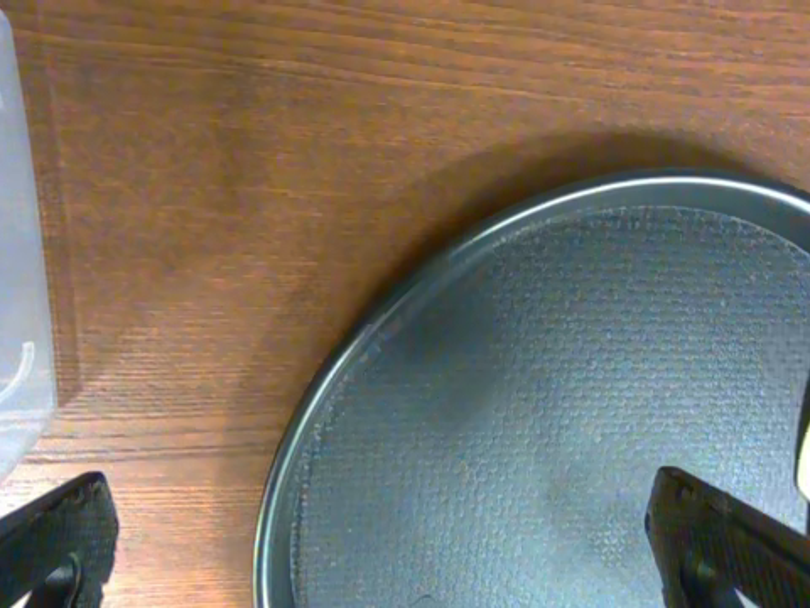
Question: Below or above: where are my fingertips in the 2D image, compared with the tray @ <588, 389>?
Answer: Below.

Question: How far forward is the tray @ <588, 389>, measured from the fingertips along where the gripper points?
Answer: 150 mm.

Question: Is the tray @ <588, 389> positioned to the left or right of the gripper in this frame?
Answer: Right.

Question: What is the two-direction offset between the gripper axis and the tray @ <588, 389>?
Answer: 99 mm to the right, 81 mm down.

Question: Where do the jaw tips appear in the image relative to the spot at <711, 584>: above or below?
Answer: Above.

